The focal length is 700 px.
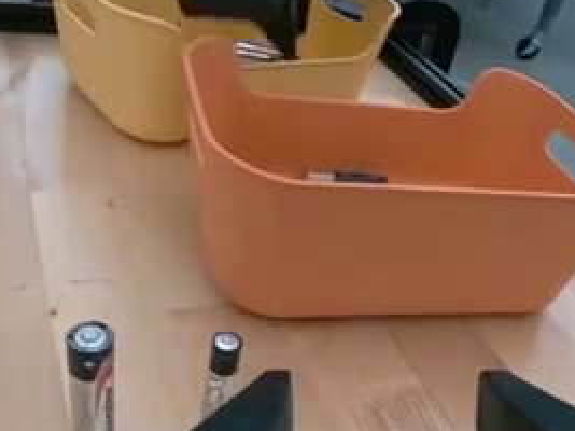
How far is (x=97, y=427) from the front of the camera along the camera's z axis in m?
0.228

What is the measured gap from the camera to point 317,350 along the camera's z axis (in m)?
0.297

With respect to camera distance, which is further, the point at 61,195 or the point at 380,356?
the point at 61,195

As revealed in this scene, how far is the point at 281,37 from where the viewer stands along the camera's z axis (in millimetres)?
409

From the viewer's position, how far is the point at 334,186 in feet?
0.841

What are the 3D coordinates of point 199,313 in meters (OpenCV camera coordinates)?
(-0.038, 0.043, 0.303)

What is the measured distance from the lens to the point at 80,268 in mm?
315

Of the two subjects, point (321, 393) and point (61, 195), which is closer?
point (321, 393)

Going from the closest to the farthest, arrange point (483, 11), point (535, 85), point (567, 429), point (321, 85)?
point (567, 429) → point (535, 85) → point (321, 85) → point (483, 11)

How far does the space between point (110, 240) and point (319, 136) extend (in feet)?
0.419

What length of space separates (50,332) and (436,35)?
1.580ft

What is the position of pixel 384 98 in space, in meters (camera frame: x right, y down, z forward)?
(0.075, -0.089, 0.544)

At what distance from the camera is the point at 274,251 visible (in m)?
0.277

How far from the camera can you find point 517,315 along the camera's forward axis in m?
0.343

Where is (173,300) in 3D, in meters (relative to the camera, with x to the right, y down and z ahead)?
(-0.049, 0.038, 0.308)

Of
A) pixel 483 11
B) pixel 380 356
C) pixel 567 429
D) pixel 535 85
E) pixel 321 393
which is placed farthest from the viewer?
pixel 483 11

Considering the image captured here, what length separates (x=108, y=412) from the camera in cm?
22.8

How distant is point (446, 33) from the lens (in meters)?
0.651

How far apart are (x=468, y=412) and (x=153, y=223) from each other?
176 millimetres

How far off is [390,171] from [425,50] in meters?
0.271

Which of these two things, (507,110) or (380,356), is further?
(507,110)

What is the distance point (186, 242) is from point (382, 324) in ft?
0.338

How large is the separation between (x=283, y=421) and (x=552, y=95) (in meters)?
0.335
